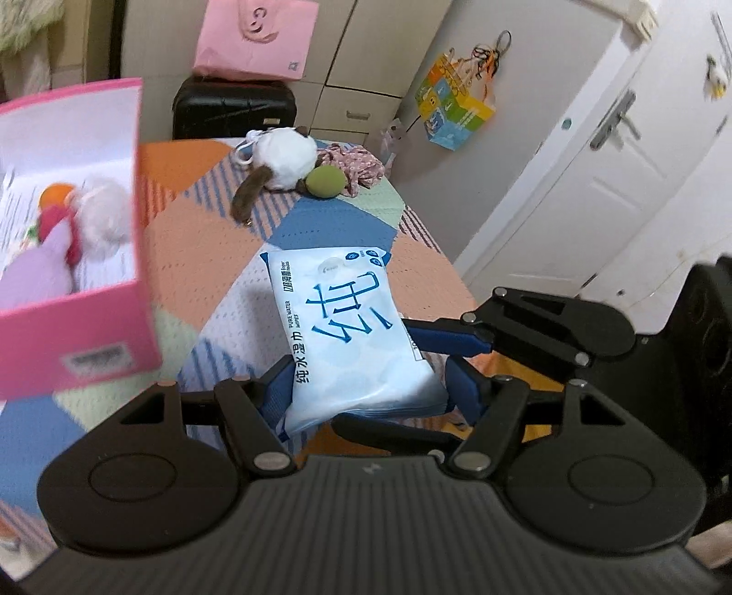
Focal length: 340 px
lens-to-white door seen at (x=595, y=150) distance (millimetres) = 773
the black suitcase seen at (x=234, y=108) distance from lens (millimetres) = 772
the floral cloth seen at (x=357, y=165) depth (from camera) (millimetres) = 411
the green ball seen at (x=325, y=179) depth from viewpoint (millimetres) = 386
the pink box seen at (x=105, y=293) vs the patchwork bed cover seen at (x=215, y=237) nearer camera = pink box
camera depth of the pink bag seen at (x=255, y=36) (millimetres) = 707
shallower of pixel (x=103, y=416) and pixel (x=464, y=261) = pixel (x=103, y=416)
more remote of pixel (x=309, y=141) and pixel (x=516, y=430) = pixel (x=309, y=141)
